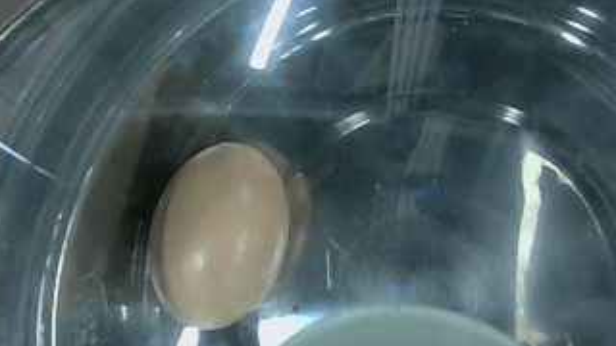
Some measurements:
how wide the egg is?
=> Approx. 4.3 cm.
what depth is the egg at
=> Approx. 26.4 cm.
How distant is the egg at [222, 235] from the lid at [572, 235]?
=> Approx. 11.0 cm.
